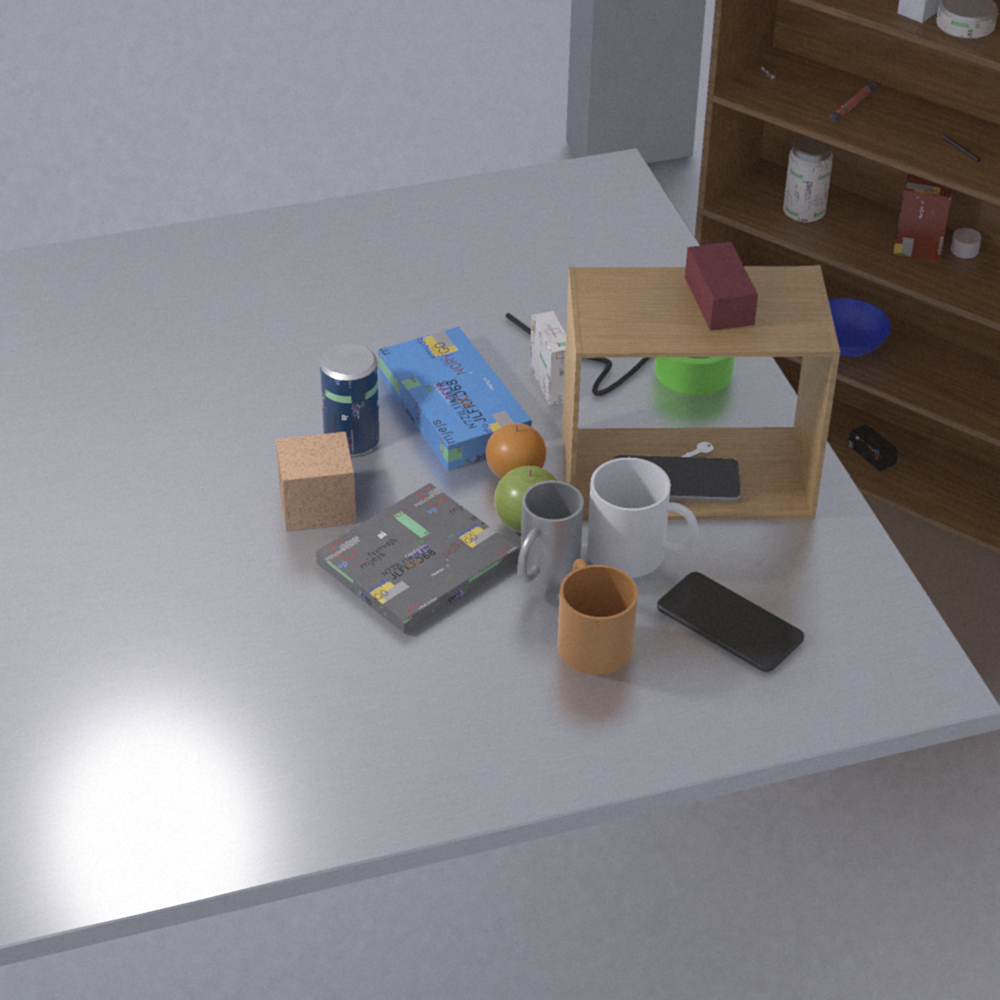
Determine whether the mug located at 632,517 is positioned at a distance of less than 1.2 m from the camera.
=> no
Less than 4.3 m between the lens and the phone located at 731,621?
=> yes
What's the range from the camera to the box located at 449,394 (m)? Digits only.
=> 2.59
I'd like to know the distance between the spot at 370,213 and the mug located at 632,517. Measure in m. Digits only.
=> 0.78
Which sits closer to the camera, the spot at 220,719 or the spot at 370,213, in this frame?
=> spot at 220,719
